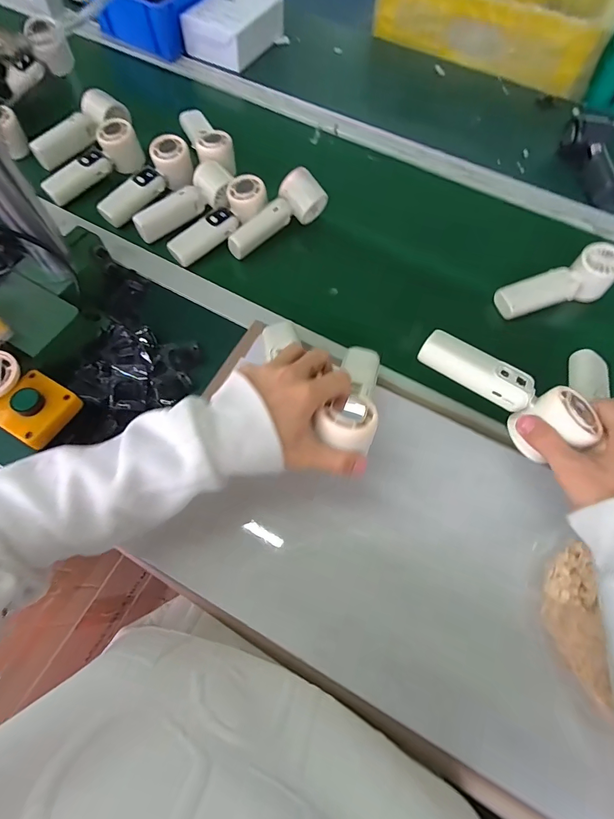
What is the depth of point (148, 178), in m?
0.55
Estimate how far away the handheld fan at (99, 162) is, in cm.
59.9
